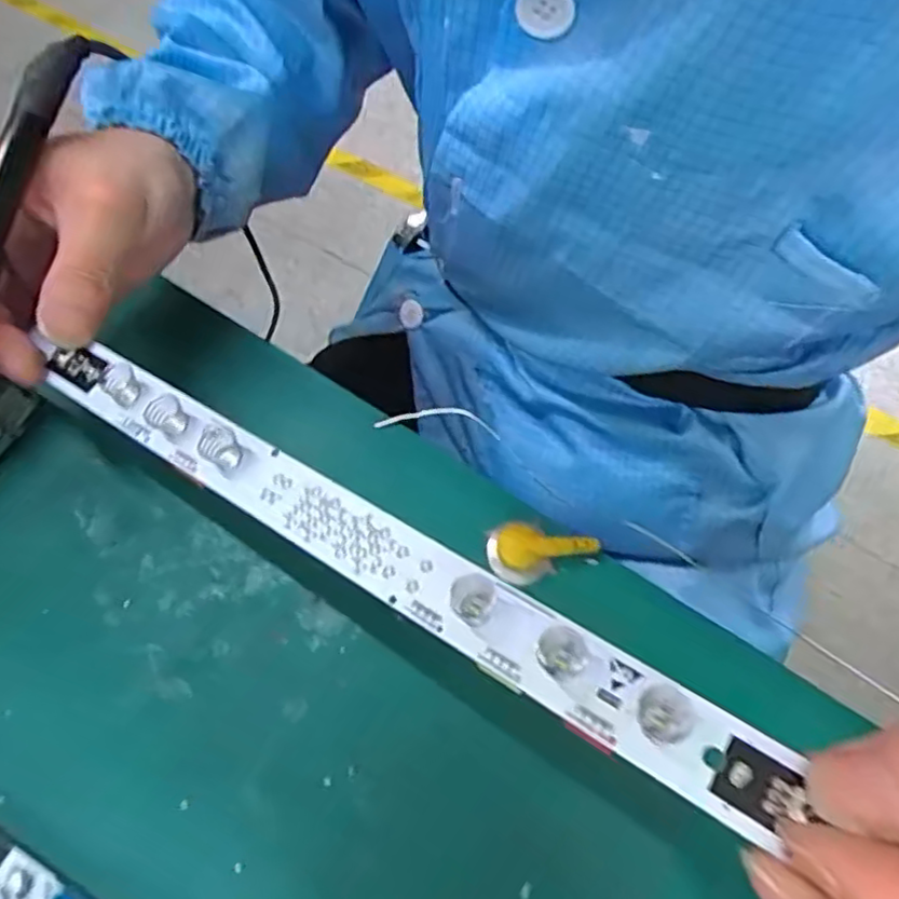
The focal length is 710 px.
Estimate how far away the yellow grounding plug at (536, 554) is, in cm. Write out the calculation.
Edge pixels: (489, 532), (596, 556)
Physical size ≈ 4.2 cm
Apparent size = √((596 − 489)² + (556 − 532)²) = 110 px
Depth = focal length × physical size / apparent size = 710 × 4.2 / 110 = 27.1 cm
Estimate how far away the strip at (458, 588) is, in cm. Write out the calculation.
Edge pixels: (47, 367), (802, 814)
Physical size ≈ 24.8 cm
Apparent size = √((802 − 47)² + (814 − 367)²) = 877 px
Depth = focal length × physical size / apparent size = 710 × 24.8 / 877 = 20.1 cm
